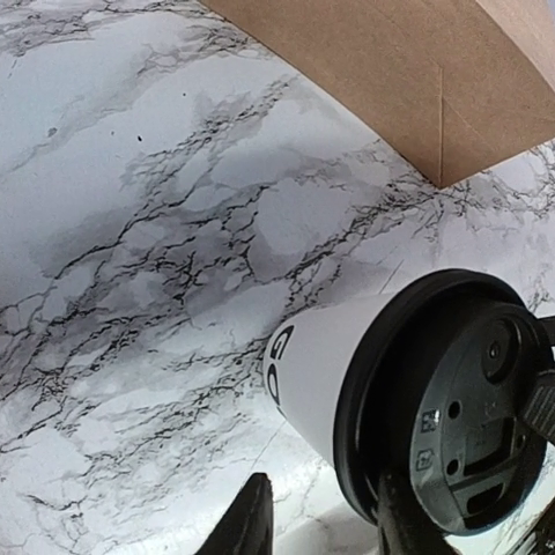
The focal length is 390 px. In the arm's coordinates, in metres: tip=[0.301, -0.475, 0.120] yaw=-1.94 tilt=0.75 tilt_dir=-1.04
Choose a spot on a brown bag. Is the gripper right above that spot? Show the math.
Brown bag: at (459, 81)
Spot straight below the gripper: (220, 417)
Offset right in the image ≈ 0.109 m
Offset up in the image ≈ 0.181 m
Image right, in the arm's axes = (cos(yaw), sin(yaw)) = (cos(-1.94), sin(-1.94)) = (-0.361, -0.933)
Image up, in the arm's axes = (-sin(yaw), cos(yaw)) = (0.933, -0.361)
Move = offset right × image right + offset up × image up = 0.109 × (-0.361, -0.933) + 0.181 × (0.933, -0.361) = (0.130, -0.167) m
Target = tip + move = (0.301, -0.475) + (0.130, -0.167) = (0.431, -0.642) m
Length of the move = √(0.130² + (-0.167)²) = 0.212 m
Lined up (within 0.02 m)? 0.212 ≥ 0.02, so no
